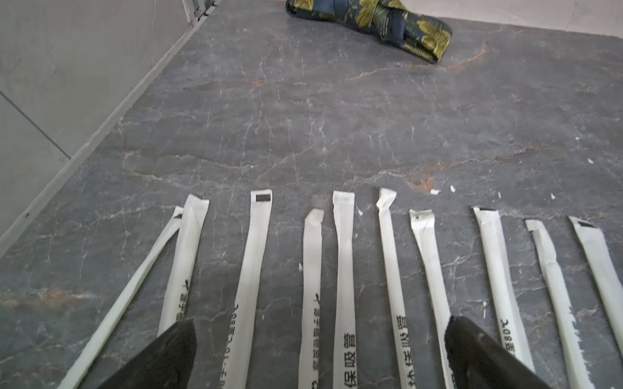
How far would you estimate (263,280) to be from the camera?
0.155 metres

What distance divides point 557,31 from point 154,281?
1.618 ft

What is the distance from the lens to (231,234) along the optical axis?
172 mm

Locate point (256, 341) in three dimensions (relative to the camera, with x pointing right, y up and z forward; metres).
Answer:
(-0.028, -0.071, 0.139)

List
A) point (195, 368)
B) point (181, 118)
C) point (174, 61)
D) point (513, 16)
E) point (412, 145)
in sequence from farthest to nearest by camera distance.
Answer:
1. point (513, 16)
2. point (174, 61)
3. point (181, 118)
4. point (412, 145)
5. point (195, 368)

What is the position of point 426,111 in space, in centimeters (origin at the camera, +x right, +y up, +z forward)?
(10.6, 7.2, 23.5)

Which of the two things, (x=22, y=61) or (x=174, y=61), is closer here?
(x=22, y=61)

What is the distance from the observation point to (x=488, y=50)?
29.1cm

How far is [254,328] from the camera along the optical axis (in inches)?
5.60

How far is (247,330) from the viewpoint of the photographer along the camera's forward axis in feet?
0.459

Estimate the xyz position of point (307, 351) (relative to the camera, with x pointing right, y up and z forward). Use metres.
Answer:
(-0.002, -0.075, 0.135)

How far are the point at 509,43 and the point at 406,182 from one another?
253mm

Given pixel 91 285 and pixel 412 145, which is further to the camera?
pixel 412 145

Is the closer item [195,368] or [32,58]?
[195,368]

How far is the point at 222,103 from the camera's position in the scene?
0.798 ft

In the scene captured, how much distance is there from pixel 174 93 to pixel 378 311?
24.8cm

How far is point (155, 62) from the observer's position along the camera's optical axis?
0.357 meters

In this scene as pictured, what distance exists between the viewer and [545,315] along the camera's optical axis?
0.142 m

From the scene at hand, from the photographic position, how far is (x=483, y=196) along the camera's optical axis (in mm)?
184

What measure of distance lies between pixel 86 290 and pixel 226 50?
9.66 inches

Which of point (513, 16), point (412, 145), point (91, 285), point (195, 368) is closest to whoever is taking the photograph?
point (195, 368)

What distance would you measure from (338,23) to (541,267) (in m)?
0.310
